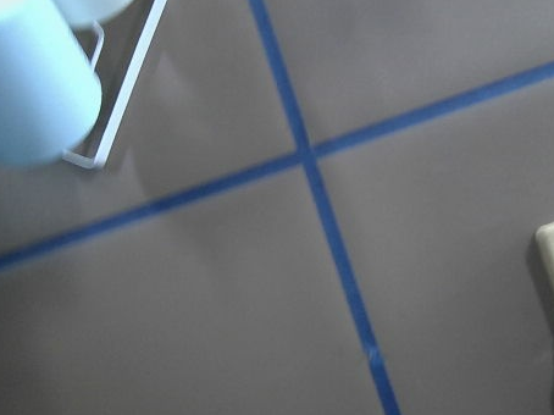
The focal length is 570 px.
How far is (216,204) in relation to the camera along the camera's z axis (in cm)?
37.9

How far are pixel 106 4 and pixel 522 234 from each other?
0.28m

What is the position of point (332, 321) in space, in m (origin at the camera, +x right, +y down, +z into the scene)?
(0.036, 0.074, 0.368)

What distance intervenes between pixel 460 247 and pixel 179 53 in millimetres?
226

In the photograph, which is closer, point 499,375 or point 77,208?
point 499,375

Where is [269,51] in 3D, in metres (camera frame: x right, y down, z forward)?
(-0.005, -0.104, 0.379)

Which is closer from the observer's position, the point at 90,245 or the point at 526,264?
the point at 526,264

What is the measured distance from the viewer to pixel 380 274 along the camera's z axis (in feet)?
1.20

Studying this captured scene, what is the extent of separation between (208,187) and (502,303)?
0.20 metres

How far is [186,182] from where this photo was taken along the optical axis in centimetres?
38.2

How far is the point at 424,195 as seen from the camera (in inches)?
14.32

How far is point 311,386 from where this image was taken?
0.37 metres

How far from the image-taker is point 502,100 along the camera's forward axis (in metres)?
0.36

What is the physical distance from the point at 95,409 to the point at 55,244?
114 millimetres

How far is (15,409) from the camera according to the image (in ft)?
1.28

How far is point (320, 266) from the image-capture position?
0.37 metres

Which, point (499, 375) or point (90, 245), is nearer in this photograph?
point (499, 375)

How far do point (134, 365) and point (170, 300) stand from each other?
1.93 inches

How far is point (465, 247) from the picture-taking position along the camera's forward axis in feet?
1.18

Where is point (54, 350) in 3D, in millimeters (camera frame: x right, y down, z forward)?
(-150, 97, 388)

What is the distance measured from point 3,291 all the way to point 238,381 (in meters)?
0.17
